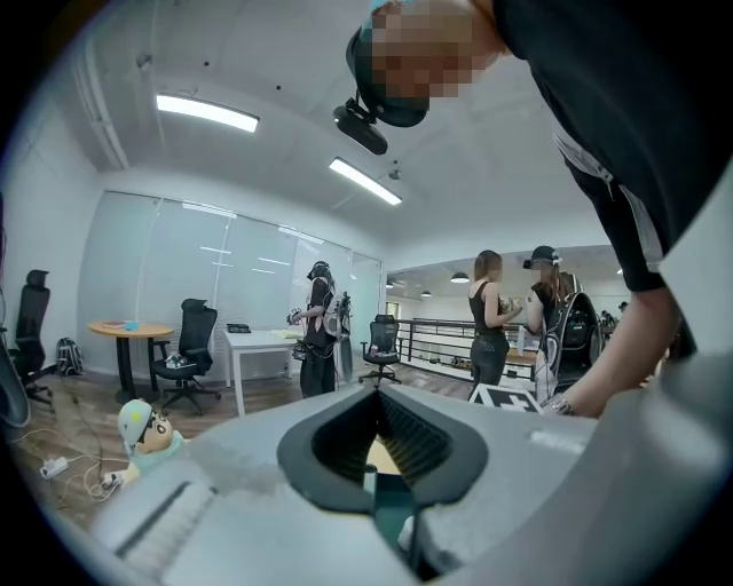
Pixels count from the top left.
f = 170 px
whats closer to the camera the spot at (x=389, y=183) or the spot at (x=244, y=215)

spot at (x=244, y=215)

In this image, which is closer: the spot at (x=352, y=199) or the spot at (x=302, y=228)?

spot at (x=302, y=228)

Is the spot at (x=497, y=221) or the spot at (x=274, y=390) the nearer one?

spot at (x=274, y=390)

